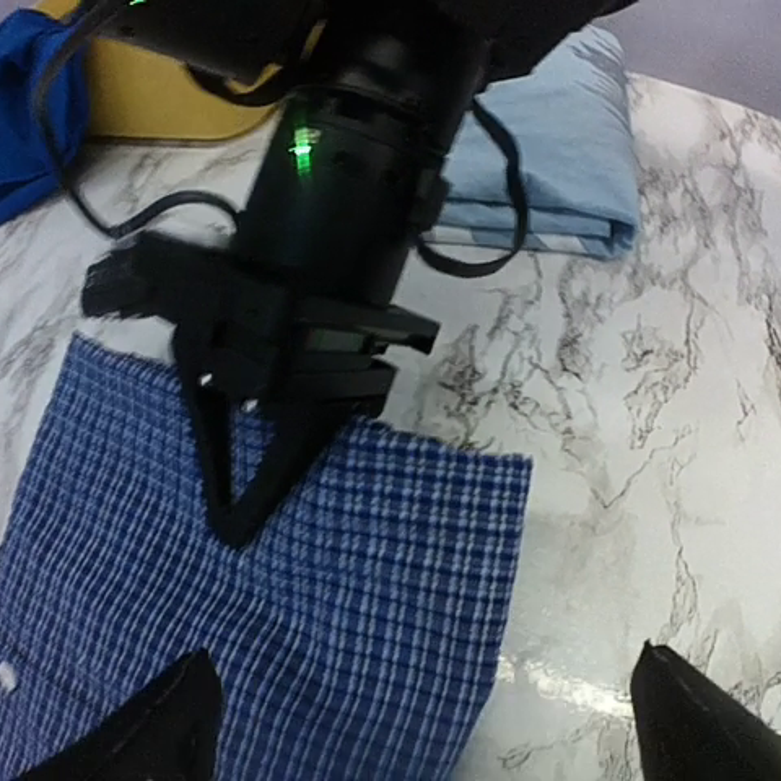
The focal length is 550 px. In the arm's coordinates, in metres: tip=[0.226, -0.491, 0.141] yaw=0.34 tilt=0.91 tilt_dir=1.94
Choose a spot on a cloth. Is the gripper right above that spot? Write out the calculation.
Cloth: at (350, 630)
Going straight down, the gripper lands at: (438, 677)
Error right in the image ≈ -0.029 m
Error up in the image ≈ 0.016 m
Image right, in the arm's axes = (cos(yaw), sin(yaw)) = (cos(0.34), sin(0.34)) = (0.943, 0.333)
Image up, in the arm's axes = (-sin(yaw), cos(yaw)) = (-0.333, 0.943)
Move = error right * image right + error up * image up = -0.029 * (0.943, 0.333) + 0.016 * (-0.333, 0.943) = (-0.033, 0.005) m
Target = tip + move = (0.226, -0.491) + (-0.033, 0.005) = (0.193, -0.486) m
Length of the move = sqrt((-0.033)^2 + 0.005^2) = 0.033 m
Lined up (within 0.02 m)? 0.033 >= 0.02, so no
